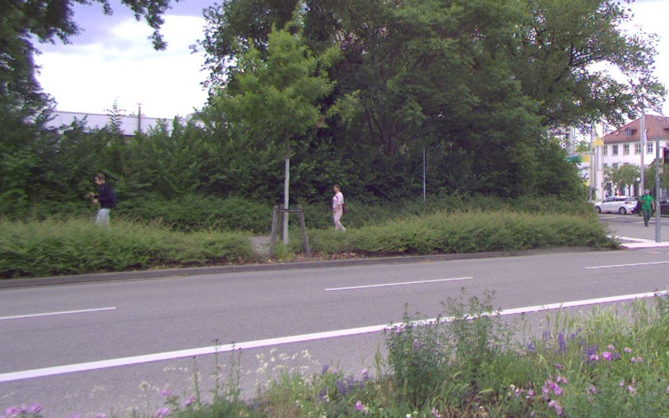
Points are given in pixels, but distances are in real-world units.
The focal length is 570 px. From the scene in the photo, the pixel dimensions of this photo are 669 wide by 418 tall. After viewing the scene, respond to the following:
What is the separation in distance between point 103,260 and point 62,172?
6866 mm

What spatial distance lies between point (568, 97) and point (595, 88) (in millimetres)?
3449

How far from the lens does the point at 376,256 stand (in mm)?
13277

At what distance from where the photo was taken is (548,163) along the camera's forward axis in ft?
87.5

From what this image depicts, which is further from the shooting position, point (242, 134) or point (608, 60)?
point (608, 60)

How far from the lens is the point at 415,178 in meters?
22.8

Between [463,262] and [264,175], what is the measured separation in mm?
9462

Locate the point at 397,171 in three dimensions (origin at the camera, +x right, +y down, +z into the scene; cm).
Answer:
(260, -146, 2325)

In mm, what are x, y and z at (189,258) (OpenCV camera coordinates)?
(-2894, 950, 12124)

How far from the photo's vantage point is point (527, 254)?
1365 cm

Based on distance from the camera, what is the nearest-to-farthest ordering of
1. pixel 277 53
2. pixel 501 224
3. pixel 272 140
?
pixel 277 53 < pixel 501 224 < pixel 272 140

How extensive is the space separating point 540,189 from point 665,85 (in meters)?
12.8

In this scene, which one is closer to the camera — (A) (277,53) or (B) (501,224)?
(A) (277,53)

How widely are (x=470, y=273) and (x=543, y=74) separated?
24803 millimetres

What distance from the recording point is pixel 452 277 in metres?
9.92

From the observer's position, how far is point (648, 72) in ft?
105

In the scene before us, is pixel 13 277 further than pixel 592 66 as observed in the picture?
No

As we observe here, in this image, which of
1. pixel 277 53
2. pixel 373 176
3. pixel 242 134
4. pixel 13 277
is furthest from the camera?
pixel 373 176

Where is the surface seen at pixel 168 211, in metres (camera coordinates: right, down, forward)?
(-4.87, 0.04, 17.81)

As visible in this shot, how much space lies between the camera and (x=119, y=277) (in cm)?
1090

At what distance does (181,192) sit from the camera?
18.3m

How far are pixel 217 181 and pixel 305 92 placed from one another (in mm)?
8216

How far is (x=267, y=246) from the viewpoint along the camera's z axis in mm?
12971
